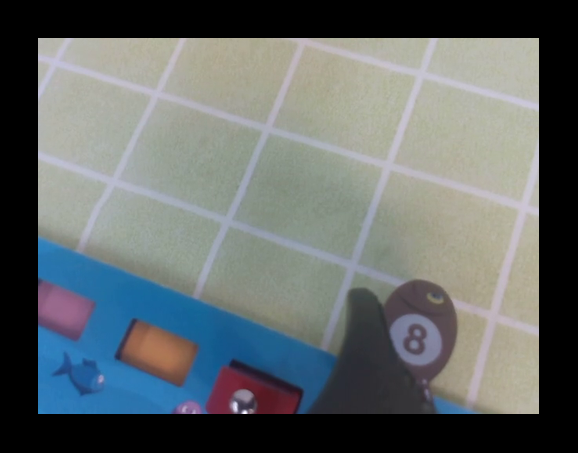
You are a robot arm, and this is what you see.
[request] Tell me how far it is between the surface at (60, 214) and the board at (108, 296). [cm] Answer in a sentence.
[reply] I get 4.4 cm.
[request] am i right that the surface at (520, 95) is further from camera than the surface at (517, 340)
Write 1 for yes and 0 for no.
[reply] 1
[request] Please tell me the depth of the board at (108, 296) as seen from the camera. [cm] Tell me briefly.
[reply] About 17.2 cm.
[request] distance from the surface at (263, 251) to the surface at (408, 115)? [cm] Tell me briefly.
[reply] Just about 7.8 cm.
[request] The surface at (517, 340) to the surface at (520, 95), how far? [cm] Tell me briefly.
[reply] ~9.3 cm
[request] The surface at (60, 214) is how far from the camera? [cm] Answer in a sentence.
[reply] I'd say 19.0 cm.
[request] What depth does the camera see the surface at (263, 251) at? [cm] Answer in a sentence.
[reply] That's 17.5 cm.
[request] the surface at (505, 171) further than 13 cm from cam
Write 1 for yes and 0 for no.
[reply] 1
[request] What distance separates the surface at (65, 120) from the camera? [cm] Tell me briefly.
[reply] Approximately 20.2 cm.
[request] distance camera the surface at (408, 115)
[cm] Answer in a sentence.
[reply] I'd estimate 18.5 cm.
